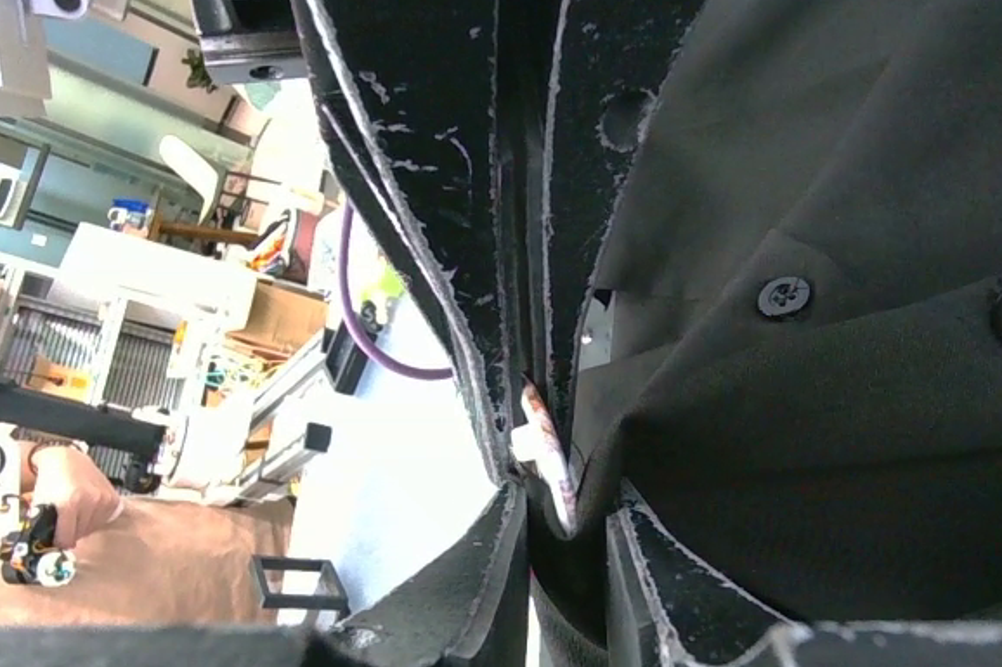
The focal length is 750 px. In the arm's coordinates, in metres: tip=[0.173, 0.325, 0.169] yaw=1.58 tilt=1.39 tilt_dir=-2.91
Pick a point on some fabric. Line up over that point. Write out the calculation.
Fabric: pixel (923, 144)
Spot straight below the gripper: (567, 490)
Gap right in the image ≈ 0.045 m
Gap up in the image ≈ 0.115 m
Image right, in the arm's axes = (cos(yaw), sin(yaw)) = (cos(1.58), sin(1.58)) = (-0.009, 1.000)
Image up, in the arm's axes = (-sin(yaw), cos(yaw)) = (-1.000, -0.009)
Move = gap right · image right + gap up · image up = 0.045 · (-0.009, 1.000) + 0.115 · (-1.000, -0.009) = (-0.115, 0.044) m
Goal = tip + move = (0.173, 0.325) + (-0.115, 0.044) = (0.058, 0.369) m
Distance to move = √((-0.115)² + 0.044²) = 0.123 m
Lined up before moving (within 0.02 m)? 0.123 ≥ 0.02, so no
